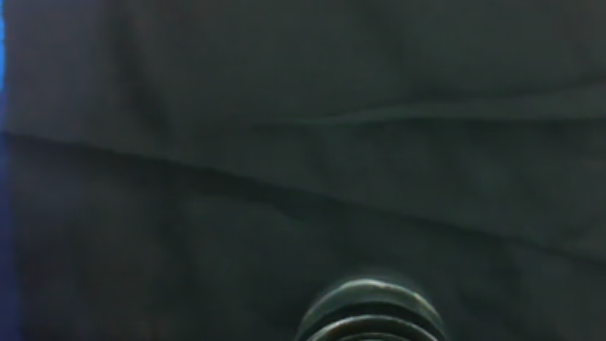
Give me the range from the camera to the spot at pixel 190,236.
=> about 35.7 cm
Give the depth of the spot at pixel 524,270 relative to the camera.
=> about 34.7 cm
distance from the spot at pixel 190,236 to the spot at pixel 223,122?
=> about 5.5 cm
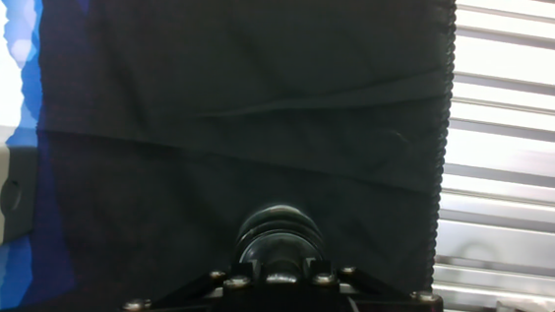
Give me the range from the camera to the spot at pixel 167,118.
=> about 37.3 cm
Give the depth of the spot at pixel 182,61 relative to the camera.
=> about 37.1 cm
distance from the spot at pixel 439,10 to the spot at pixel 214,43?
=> about 19.3 cm
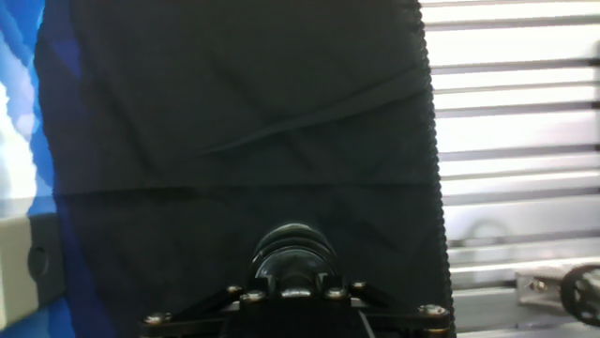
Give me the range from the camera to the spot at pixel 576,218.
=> about 39.2 cm
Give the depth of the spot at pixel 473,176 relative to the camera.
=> about 39.0 cm
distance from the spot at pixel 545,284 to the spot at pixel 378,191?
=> about 17.6 cm
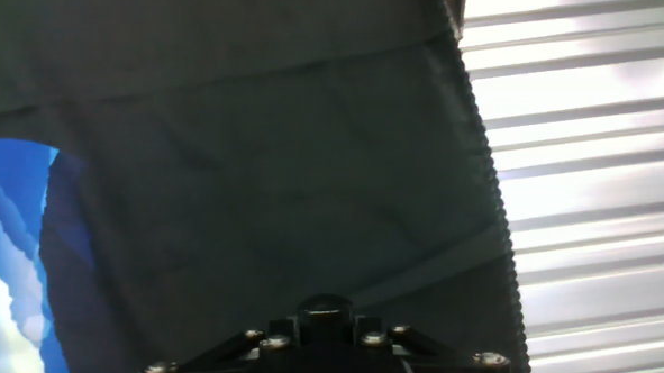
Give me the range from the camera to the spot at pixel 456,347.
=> about 38.1 cm
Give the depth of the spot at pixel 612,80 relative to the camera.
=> about 39.6 cm
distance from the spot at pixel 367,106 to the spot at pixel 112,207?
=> about 20.5 cm
